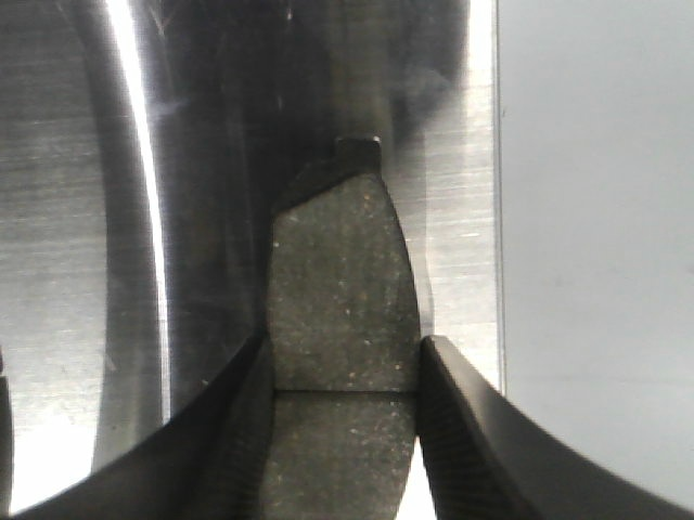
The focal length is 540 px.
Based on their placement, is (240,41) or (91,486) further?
(240,41)

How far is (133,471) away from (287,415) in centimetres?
4.7

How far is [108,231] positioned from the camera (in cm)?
12.6

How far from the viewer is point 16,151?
117 millimetres

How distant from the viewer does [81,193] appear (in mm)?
123

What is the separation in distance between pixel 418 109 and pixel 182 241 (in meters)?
0.064

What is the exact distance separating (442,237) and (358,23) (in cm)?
5.8

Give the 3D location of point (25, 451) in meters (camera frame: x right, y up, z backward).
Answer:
(-0.084, -0.055, -0.144)

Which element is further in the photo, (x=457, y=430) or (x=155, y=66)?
(x=155, y=66)

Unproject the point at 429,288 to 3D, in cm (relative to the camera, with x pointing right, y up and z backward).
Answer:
(2.3, -1.2, -14.3)

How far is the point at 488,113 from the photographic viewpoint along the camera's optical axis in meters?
0.140

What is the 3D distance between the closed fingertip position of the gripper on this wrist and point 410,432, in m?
0.018

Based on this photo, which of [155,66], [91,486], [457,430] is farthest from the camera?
[155,66]

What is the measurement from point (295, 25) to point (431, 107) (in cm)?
3.8

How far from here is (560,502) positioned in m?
0.062

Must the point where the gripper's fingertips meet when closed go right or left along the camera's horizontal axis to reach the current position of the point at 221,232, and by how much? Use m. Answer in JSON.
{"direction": "left", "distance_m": 0.030}

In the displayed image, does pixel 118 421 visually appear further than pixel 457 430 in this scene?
Yes

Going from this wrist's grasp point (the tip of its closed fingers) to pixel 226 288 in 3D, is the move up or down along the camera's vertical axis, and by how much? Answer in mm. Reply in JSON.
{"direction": "up", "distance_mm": 19}

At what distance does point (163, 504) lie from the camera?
6.1 cm

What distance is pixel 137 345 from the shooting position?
0.132 metres

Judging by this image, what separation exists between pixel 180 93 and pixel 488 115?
0.076 m

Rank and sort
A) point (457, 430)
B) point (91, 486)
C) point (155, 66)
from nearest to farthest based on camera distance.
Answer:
point (91, 486) → point (457, 430) → point (155, 66)

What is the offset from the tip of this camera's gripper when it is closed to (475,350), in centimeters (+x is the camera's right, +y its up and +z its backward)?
(3.6, 0.1, -2.8)

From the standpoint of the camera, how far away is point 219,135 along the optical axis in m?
0.123

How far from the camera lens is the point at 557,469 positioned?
7.0cm

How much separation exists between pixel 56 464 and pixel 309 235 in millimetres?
91

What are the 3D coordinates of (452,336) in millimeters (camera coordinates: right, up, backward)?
(30, -25, -148)
